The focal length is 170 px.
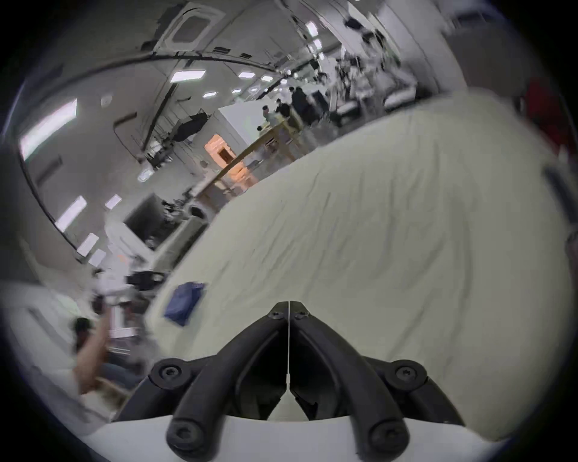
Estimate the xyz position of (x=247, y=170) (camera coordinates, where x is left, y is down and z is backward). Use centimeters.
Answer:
(188.3, -275.5, -725.2)

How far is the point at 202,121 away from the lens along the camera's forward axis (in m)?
5.71

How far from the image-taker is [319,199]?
1.606 ft

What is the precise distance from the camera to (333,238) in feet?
1.10

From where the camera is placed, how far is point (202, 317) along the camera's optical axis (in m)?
0.40

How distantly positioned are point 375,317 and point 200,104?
31.470 ft

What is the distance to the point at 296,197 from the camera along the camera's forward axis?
1.973 feet

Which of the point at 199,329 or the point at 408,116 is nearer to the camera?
the point at 199,329

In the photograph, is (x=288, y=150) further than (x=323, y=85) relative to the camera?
No

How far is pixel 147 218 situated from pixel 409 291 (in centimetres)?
801.5

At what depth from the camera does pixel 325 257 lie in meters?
0.31

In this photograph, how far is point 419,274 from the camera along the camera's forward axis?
0.18m

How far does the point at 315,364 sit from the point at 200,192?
9.138 ft

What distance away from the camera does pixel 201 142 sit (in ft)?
21.72

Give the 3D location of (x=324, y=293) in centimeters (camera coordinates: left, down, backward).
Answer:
(-5.7, 9.9, -25.8)

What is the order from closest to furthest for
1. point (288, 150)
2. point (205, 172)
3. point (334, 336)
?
point (334, 336)
point (288, 150)
point (205, 172)

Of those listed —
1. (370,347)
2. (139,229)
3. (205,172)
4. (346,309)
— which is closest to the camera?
(370,347)

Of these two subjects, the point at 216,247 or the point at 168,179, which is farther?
the point at 168,179

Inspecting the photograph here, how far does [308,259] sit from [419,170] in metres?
0.33

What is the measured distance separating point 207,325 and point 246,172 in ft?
24.57

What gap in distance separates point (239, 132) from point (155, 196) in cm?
449.3

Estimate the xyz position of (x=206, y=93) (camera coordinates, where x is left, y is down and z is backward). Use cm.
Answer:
(405.7, -673.8, -589.8)

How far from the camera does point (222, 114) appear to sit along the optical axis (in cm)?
556.6
